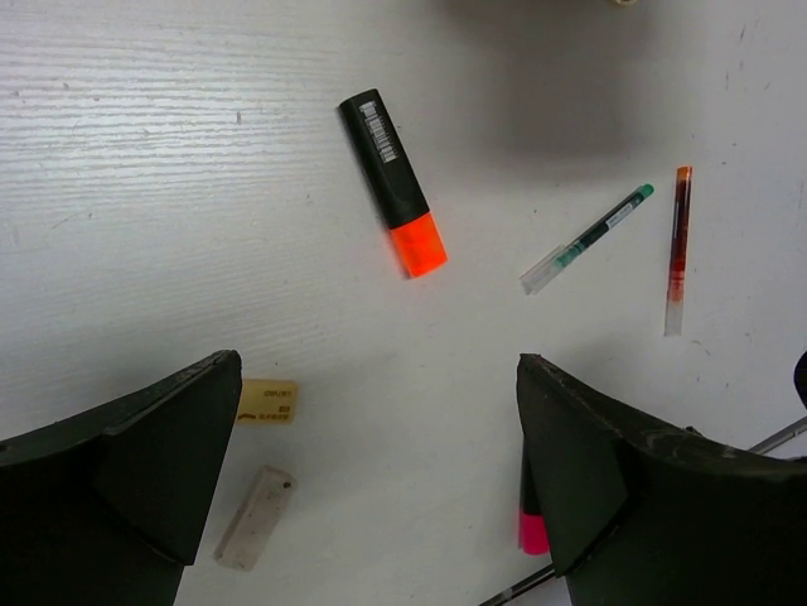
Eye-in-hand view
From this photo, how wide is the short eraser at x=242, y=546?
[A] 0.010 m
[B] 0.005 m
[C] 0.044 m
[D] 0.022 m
[D] 0.022 m
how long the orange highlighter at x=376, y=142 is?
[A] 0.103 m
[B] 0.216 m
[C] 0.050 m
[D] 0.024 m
[A] 0.103 m
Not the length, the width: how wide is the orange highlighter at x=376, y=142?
0.025 m
